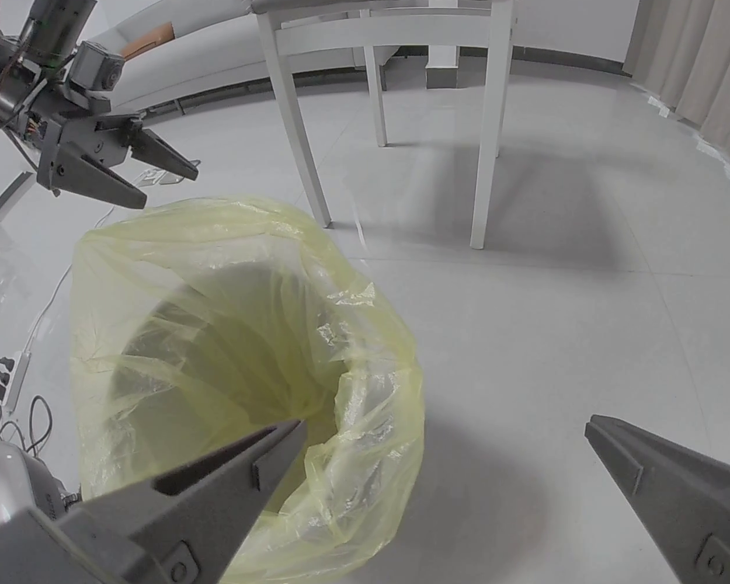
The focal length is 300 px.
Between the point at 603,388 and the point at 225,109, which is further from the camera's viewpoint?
the point at 225,109

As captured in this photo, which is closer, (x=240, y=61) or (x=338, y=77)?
(x=240, y=61)

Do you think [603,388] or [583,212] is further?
[583,212]

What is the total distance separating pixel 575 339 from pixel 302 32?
0.611 m

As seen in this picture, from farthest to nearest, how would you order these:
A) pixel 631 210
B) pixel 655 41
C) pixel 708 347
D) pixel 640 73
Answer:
pixel 640 73 > pixel 655 41 > pixel 631 210 > pixel 708 347

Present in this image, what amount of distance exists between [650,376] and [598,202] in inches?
17.45

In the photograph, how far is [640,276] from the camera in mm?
421

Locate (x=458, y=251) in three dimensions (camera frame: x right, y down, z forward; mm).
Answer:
(176, -77, 551)

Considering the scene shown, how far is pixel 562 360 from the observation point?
38.1cm

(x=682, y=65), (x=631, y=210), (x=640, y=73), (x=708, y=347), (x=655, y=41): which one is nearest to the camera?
(x=708, y=347)

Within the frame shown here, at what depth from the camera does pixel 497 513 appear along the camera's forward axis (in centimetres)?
29.4

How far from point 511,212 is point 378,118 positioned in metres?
0.475

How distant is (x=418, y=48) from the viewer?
156.7cm

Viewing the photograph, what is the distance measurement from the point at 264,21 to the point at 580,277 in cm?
67.2

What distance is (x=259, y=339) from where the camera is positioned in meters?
0.289

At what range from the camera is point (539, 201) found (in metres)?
0.592

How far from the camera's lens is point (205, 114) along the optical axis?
1.451m

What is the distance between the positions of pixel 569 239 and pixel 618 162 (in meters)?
0.456

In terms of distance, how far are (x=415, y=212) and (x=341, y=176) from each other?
0.263 metres

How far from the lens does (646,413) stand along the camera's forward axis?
29.5 cm

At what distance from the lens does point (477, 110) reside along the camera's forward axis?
952mm

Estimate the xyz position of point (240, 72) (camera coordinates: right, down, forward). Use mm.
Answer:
(-652, -1015, 1233)

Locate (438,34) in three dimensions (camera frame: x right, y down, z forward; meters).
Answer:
(0.072, -0.312, 0.286)
